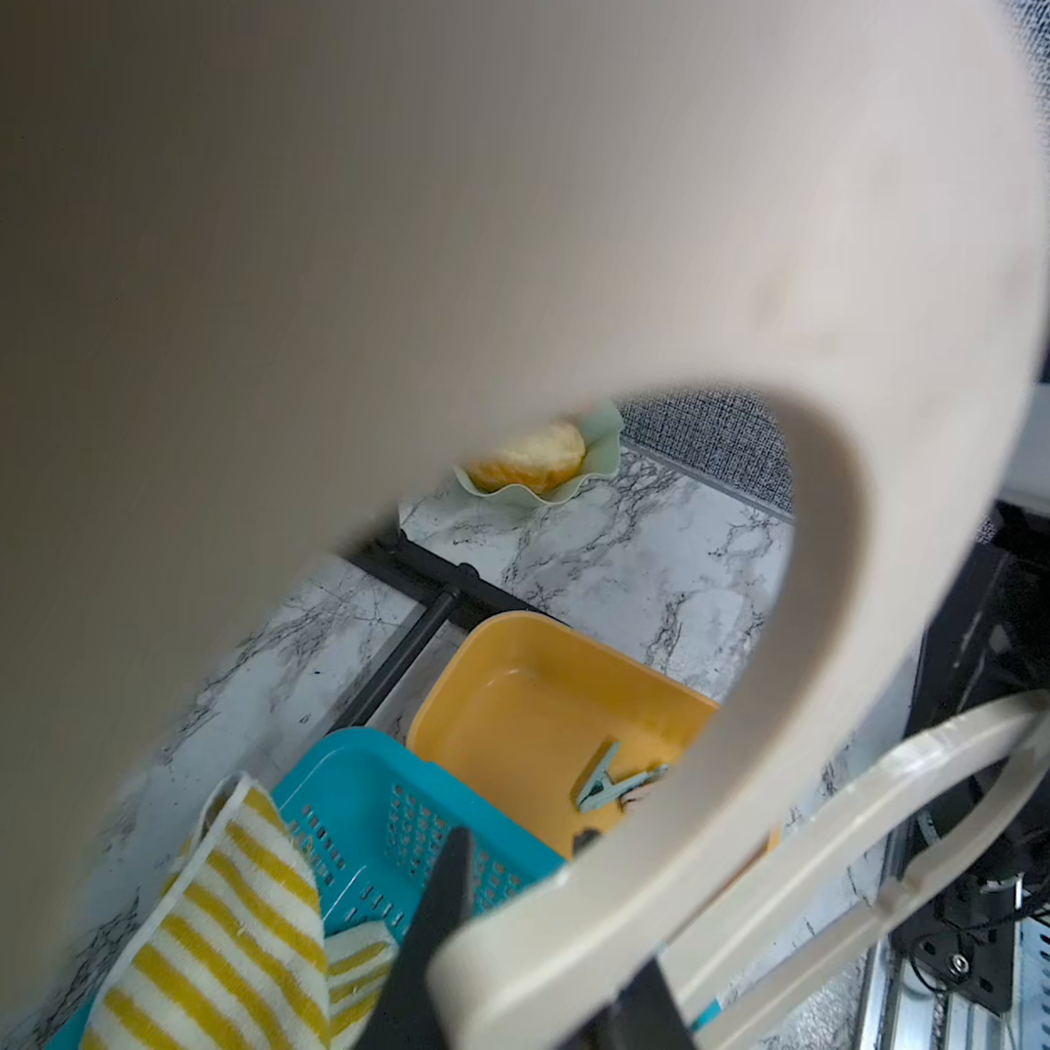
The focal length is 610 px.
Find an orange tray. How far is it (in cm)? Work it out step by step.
Location: (536, 692)
Endpoints: (455, 653), (631, 774)
Apparent size = sqrt((631 - 455)^2 + (774 - 653)^2) = 214 px
True size ≈ 16.0 cm
Depth = focal length * true size / apparent size = 610 * 16.0 / 214 = 45.6 cm
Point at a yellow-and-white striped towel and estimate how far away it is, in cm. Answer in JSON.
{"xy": [231, 975], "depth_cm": 27.9}
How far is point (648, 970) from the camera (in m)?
0.065
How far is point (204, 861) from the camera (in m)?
0.291
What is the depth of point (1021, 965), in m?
0.411
